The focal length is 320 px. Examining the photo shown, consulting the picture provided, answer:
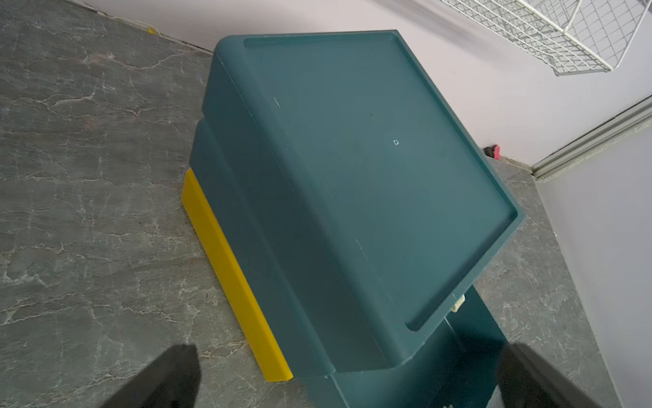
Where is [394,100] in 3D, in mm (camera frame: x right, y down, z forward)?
(56, -79, 252)

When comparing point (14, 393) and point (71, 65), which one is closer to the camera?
point (14, 393)

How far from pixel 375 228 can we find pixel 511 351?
0.107m

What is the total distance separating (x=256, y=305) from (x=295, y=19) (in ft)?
1.246

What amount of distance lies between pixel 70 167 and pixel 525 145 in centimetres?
87.5

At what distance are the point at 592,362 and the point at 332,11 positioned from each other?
0.748m

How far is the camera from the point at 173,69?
43.6 cm

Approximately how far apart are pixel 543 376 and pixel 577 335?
71.3cm

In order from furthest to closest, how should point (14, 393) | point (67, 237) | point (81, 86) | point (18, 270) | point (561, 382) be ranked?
point (81, 86)
point (67, 237)
point (18, 270)
point (14, 393)
point (561, 382)

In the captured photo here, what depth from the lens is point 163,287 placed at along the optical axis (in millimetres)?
332

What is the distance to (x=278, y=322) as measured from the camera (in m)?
0.257

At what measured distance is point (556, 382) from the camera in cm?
7.5

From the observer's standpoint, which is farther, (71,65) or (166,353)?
(71,65)

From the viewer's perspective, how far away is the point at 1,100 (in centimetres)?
33.2

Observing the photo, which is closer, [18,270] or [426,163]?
[426,163]

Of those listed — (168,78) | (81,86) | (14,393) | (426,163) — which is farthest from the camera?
(168,78)

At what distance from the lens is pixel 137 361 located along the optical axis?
0.302 meters

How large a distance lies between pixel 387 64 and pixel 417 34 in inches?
11.32

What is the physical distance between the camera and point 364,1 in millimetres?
445

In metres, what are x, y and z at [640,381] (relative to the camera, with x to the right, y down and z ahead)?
(0.597, 0.313, 0.596)

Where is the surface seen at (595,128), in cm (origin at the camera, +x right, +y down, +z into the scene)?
(64.3, -16.9, 71.8)

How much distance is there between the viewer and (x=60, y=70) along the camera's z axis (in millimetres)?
369

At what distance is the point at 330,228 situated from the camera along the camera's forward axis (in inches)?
7.01
